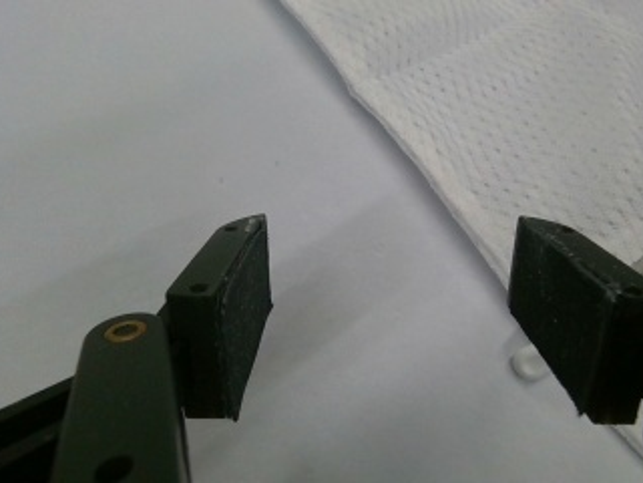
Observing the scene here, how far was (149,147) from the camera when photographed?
0.511 feet

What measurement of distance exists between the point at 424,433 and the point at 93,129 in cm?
15.0

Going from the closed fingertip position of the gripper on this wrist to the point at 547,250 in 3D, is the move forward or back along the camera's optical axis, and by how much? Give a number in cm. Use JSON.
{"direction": "back", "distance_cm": 2.3}

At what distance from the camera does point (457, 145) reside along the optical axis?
0.171m

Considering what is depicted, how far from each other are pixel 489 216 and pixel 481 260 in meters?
0.017

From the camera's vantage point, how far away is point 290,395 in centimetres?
13.2

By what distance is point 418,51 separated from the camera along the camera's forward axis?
0.188 m

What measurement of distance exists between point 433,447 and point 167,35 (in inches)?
7.00

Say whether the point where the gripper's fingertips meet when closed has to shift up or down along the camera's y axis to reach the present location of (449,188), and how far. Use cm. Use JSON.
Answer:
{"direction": "up", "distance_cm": 2.2}

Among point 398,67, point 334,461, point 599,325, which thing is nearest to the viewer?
point 599,325

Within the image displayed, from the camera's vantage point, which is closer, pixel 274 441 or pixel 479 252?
pixel 274 441

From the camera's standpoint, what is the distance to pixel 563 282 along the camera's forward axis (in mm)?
82

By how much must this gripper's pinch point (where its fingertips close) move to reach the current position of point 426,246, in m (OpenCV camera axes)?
(0.021, 0.000, 0.045)

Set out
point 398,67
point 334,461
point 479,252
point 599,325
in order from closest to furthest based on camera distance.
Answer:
point 599,325
point 334,461
point 479,252
point 398,67

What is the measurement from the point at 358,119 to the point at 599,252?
0.361 feet

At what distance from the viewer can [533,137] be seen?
0.587 ft

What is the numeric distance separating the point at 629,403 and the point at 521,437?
0.236ft

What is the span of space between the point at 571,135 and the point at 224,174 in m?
0.147

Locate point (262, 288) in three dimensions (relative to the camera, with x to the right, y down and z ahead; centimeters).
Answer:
(-1.3, 1.1, 10.0)

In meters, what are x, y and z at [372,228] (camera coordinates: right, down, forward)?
(0.019, -0.005, 0.155)

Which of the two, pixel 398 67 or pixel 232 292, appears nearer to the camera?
pixel 232 292

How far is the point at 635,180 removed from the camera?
0.587 ft

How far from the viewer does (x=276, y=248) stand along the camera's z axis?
14.8cm

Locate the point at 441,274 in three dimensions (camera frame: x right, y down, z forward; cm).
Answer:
(4.2, 1.2, 15.2)

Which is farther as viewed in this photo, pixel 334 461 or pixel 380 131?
pixel 380 131

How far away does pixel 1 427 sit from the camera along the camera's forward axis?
0.209 feet

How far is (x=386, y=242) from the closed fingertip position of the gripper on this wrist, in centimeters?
4.4
